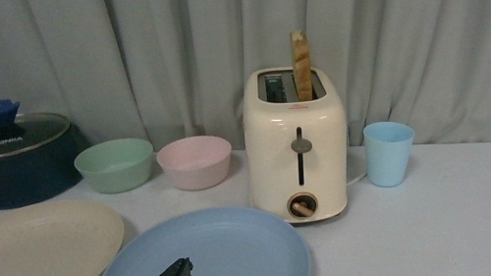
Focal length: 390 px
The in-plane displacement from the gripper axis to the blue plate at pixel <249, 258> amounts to 7.5 cm to the left and 26.0 cm down.
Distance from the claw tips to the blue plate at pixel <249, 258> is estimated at 39.2 cm.
